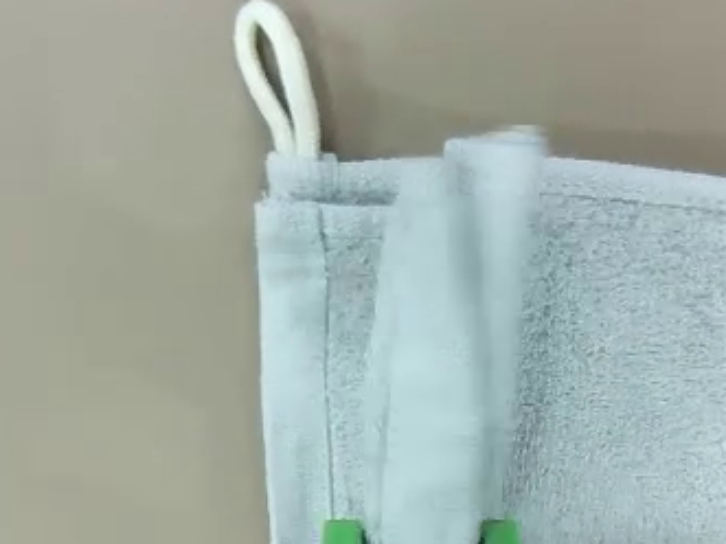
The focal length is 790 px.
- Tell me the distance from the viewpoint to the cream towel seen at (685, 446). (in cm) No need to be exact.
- 15 cm
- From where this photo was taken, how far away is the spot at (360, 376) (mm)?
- 186 mm
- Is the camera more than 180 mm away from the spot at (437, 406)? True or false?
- False
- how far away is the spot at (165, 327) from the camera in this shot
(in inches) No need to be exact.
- 8 in
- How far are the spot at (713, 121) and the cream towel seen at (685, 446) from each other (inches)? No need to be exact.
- 3 in
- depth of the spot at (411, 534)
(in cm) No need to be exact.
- 14 cm
